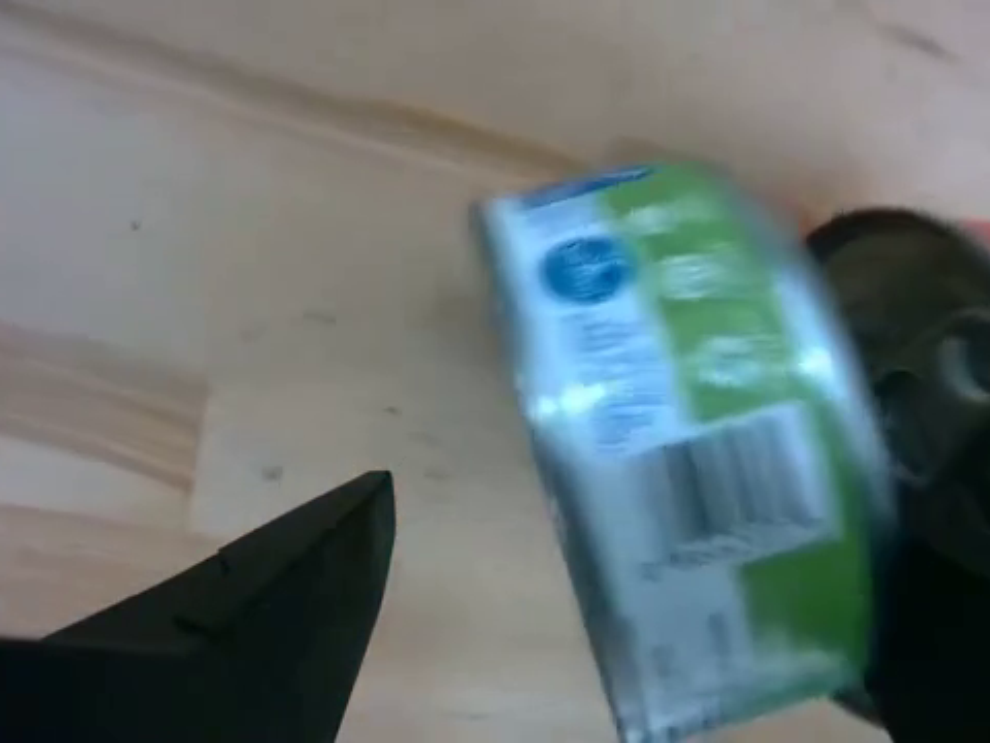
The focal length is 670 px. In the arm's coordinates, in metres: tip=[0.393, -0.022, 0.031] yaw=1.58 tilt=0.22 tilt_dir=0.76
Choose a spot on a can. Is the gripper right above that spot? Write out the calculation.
Can: at (710, 455)
Where the gripper would land: (601, 494)
Error right in the picture ~ 0.004 m
Error up in the picture ~ 0.028 m
Picture right, in the arm's axes = (cos(yaw), sin(yaw)) = (cos(1.58), sin(1.58)) = (-0.009, 1.000)
Picture up, in the arm's axes = (-sin(yaw), cos(yaw)) = (-1.000, -0.009)
Move = error right * picture right + error up * picture up = 0.004 * (-0.009, 1.000) + 0.028 * (-1.000, -0.009) = (-0.028, 0.004) m
New position = tip + move = (0.393, -0.022) + (-0.028, 0.004) = (0.365, -0.018) m
Length of the move = sqrt((-0.028)**2 + 0.004**2) = 0.028 m
Lined up (within 0.02 m)? 0.028 >= 0.02, so no
